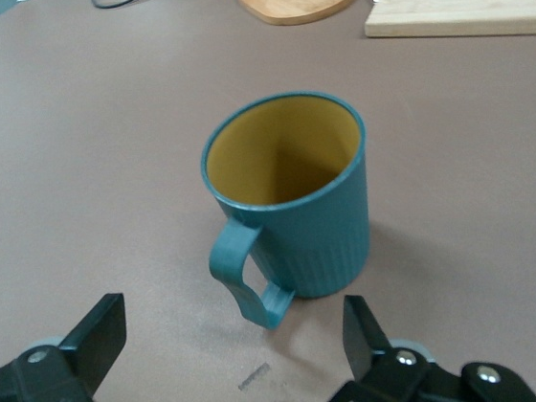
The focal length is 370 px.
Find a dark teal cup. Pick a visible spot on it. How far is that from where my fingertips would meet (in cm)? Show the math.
Where the fingertips would meet: pixel (234, 316), depth ~ 16.4 cm
Dark teal cup: pixel (283, 163), depth ~ 23.3 cm
Forward = object depth - fingertip depth = 23.3 - 16.4 = 6.9 cm
Right of the fingertips ~ 2.7 cm
Down from the fingertips ~ -7.1 cm
Straight-line distance = sqrt(forward**2 + right**2 + down**2) = sqrt(6.9**2 + 2.7**2 + (-7.1)**2) = 10.3 cm
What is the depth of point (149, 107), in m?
0.437
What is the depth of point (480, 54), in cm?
34.3
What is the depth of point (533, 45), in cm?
33.1
